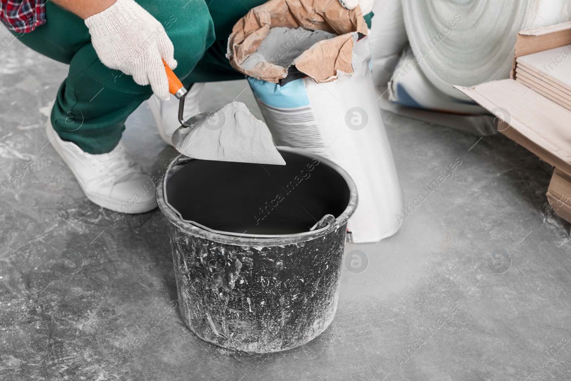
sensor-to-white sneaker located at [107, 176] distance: 162 centimeters
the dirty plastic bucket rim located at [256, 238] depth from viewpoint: 117 centimeters
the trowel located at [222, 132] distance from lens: 125 centimeters
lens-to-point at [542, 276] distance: 145 centimeters
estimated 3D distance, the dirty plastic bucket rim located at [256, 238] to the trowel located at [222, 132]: 18 centimeters
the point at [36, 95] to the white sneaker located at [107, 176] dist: 51 centimeters
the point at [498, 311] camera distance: 139 centimeters
